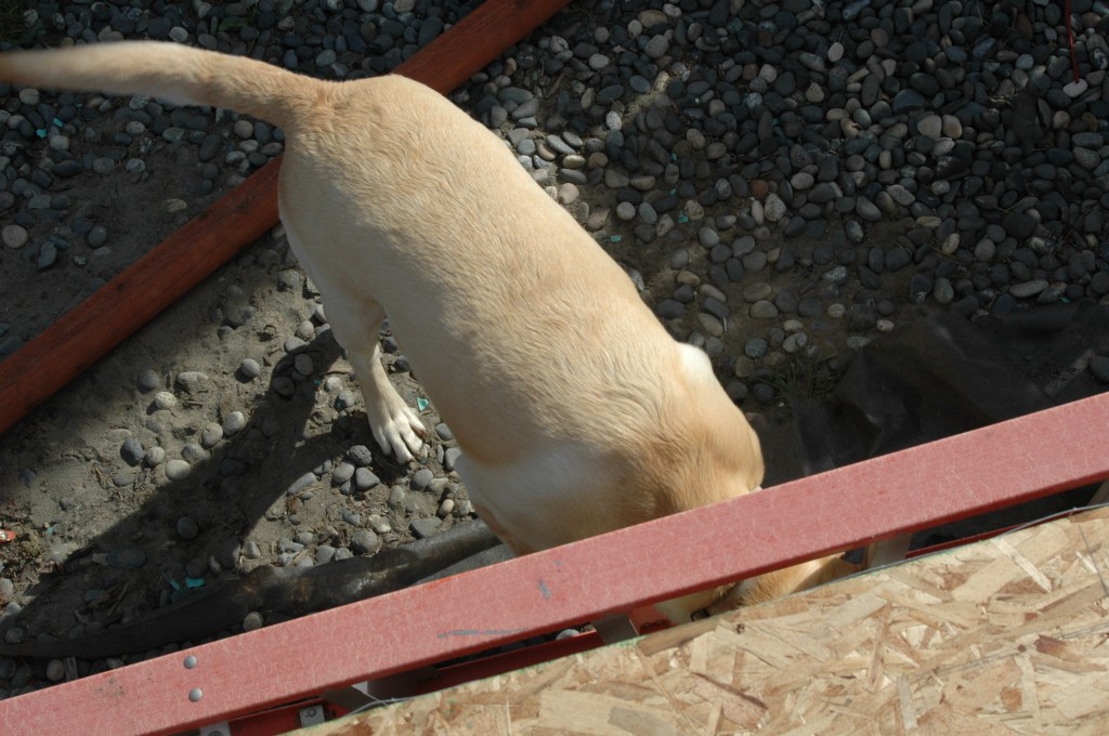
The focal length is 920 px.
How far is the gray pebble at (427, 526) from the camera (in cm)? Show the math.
Opposite edges: (409, 528), (442, 525)
Physical span ≈ 12.1 cm
Span in pixels = √((442 - 409)² + (528 - 525)²) = 33 px
Distance = focal length · physical span / span in pixels = 920 · 12.1 / 33 = 337.3 cm
